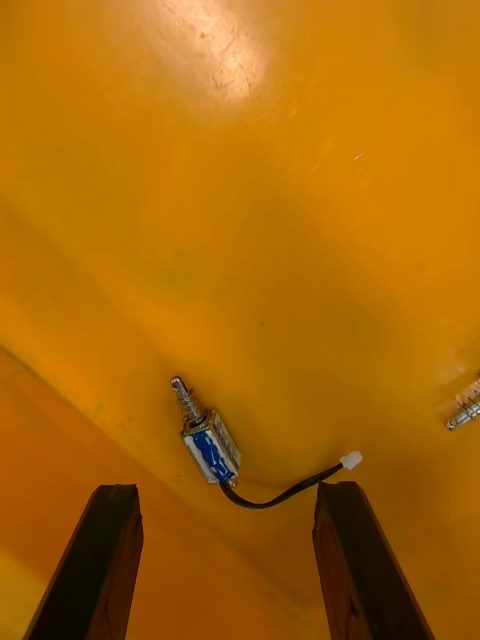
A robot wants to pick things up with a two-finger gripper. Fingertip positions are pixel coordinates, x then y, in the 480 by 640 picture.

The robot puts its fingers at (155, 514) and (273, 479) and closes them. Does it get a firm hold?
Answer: No

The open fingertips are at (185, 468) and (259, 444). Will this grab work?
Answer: Yes

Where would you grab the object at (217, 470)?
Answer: [[178, 460], [255, 432]]

